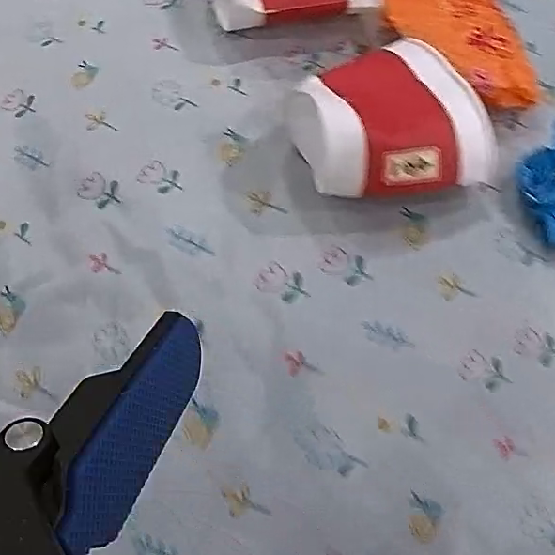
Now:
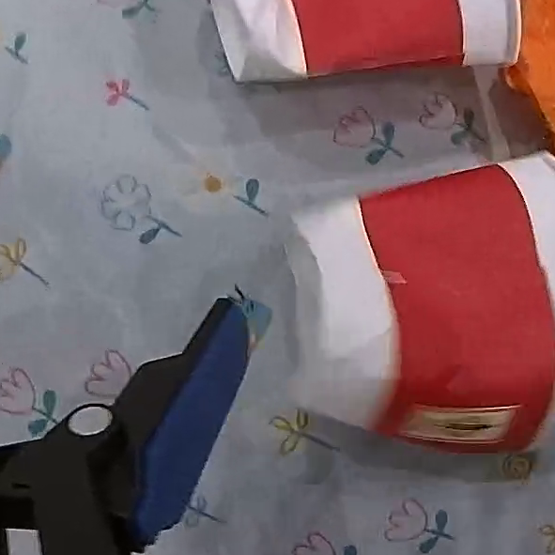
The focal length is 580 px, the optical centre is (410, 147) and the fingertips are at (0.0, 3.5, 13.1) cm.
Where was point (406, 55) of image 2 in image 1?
[316, 2]
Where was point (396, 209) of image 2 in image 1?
[340, 74]
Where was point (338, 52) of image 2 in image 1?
[281, 3]
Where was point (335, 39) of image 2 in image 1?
out of view
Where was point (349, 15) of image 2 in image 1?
out of view
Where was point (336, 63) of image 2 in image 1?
[280, 8]
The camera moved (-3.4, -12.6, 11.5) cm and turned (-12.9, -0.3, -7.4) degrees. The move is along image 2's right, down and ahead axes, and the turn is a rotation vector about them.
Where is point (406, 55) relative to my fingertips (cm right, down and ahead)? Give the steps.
In image 1: (316, 2)
Lens distortion: small
With the camera's turn undone = (316, 2) rotated by (12.9, 0.3, 7.4) degrees = (341, -159)
Disparity in y = -159 − 55 = -214 px
Pixels from centre = -159 − 147 = -306 px
Depth = (focal length × move down − pixels from centre × move ahead) / disparity = (580 × (-12.6) − (-306) × 11.5) / (-214) = (-7308 − (-3519)) / (-214) = -3789 / (-214) = 17.7 cm
Right of the camera = (x − centre x) × depth / focal length = (406 − 410) × 17.7 / 580 = -0.1 cm
Down from the camera = (y − centre y) × depth / focal length = (55 − 147) × 17.7 / 580 = -2.8 cm
From the fingertips = (right, down, depth) − fingertips = (-0.1, -2.8, 17.7) − (0.0, 3.5, 13.1) = (-0.1, -6.3, 4.6) cm
Would closing now pinch that exact spot? no
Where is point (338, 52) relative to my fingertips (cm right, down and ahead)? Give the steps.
In image 1: (281, 3)
Lens distortion: small
With the camera's turn undone = (281, 3) rotated by (12.9, 0.3, 7.4) degrees = (303, -163)
Disparity in y = -163 − 52 = -215 px
Pixels from centre = -163 − 147 = -310 px
Depth = (focal length × move down − pixels from centre × move ahead) / disparity = (580 × (-12.6) − (-310) × 11.5) / (-215) = (-7308 − (-3565)) / (-215) = -3743 / (-215) = 17.4 cm
Right of the camera = (x − centre x) × depth / focal length = (338 − 410) × 17.4 / 580 = -2.2 cm
Down from the camera = (y − centre y) × depth / focal length = (52 − 147) × 17.4 / 580 = -2.8 cm
From the fingertips = (right, down, depth) − fingertips = (-2.2, -2.8, 17.4) − (0.0, 3.5, 13.1) = (-2.2, -6.3, 4.3) cm
Would closing now pinch that exact spot? no
